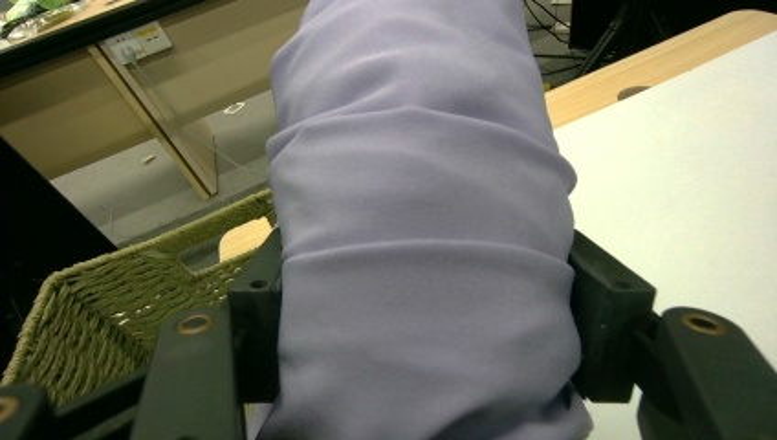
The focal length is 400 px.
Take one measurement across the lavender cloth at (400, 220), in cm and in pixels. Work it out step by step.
Physical span: about 5.9 cm
Endpoints: (279, 220), (572, 220)
Apparent span = 572 - 279 = 293 px
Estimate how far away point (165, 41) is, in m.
1.30
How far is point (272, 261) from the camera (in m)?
0.08
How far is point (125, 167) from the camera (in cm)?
211.2
